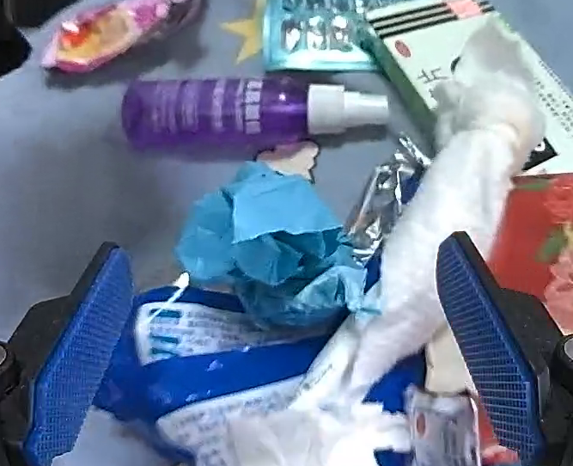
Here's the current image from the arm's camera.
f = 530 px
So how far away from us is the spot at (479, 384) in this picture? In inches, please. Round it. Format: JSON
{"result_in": 4}
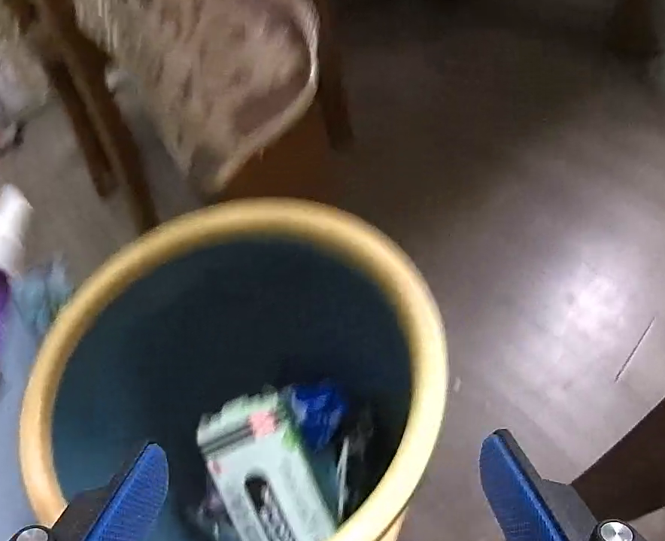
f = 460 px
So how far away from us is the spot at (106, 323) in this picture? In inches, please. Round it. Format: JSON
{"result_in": 12}
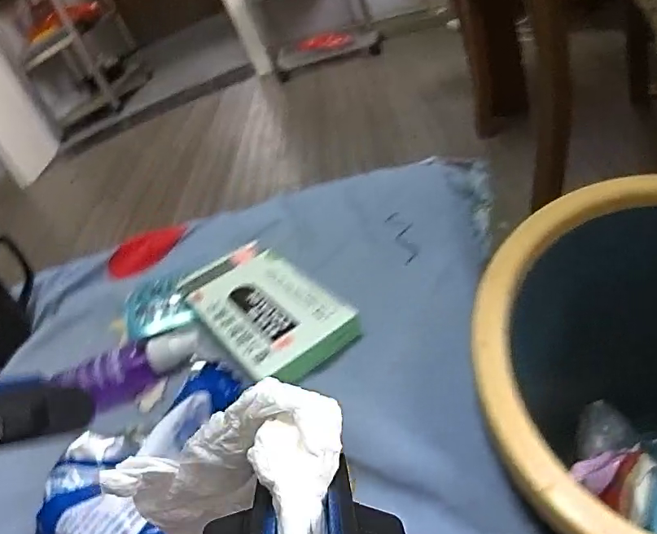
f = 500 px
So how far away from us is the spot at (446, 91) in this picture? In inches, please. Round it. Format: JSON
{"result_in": 44}
